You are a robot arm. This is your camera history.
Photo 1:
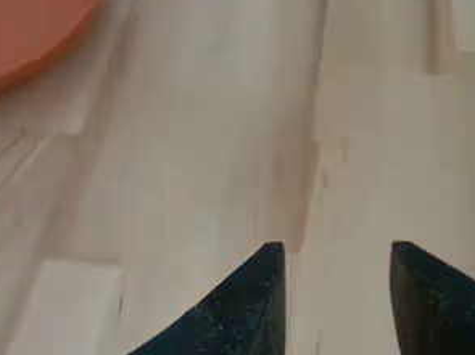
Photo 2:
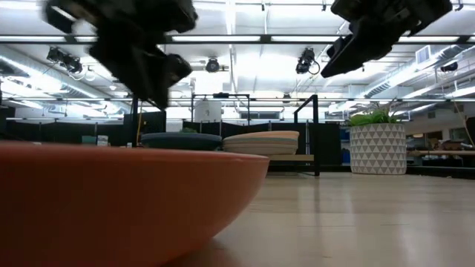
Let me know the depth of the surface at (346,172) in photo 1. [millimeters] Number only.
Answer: 299
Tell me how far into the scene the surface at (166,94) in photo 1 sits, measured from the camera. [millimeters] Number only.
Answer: 332
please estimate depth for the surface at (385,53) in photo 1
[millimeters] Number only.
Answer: 344
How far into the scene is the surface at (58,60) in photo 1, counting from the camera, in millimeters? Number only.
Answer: 349
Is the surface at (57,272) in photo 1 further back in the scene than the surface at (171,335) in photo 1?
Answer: Yes
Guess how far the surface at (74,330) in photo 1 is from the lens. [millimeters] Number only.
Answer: 261
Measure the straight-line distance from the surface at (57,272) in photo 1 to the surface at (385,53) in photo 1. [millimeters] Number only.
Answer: 242
